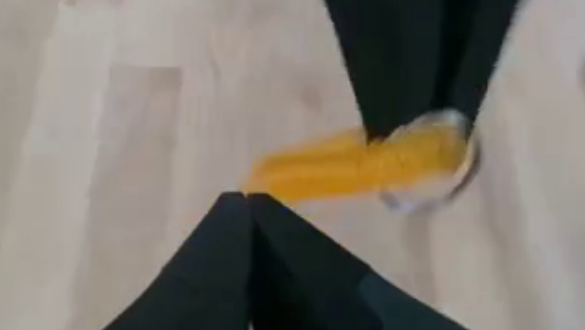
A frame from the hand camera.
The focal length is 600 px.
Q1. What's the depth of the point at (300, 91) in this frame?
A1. ~395 mm

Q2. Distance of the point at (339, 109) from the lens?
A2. ~394 mm

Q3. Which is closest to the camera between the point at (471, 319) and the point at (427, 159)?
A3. the point at (427, 159)

